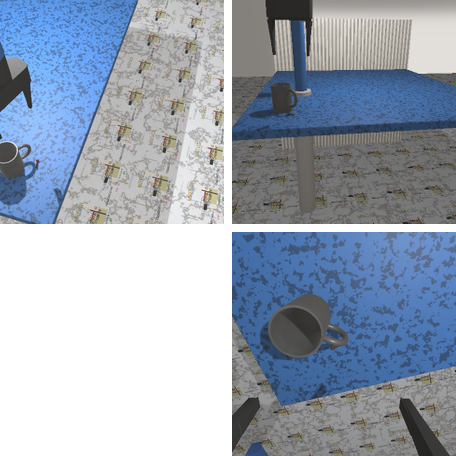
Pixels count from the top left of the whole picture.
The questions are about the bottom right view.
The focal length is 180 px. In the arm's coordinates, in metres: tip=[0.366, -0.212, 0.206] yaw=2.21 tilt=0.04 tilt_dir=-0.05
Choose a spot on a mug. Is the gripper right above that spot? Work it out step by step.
Mug: pixel (303, 327)
Spot straight below the gripper: (338, 344)
Error right in the image ≈ -0.067 m
Error up in the image ≈ -0.003 m
Image right, in the arm's axes = (cos(yaw), sin(yaw)) = (cos(2.21), sin(2.21)) = (-0.597, 0.803)
Image up, in the arm's axes = (-sin(yaw), cos(yaw)) = (-0.803, -0.597)
Move = error right × image right + error up × image up = -0.067 × (-0.597, 0.803) + (-0.003) × (-0.803, -0.597) = (0.042, -0.052) m
New position = tip + move = (0.366, -0.212) + (0.042, -0.052) = (0.408, -0.264) m
Length of the move = √(0.042² + (-0.052)²) = 0.067 m
Lined up (within 0.02 m)? 0.067 ≥ 0.02, so no
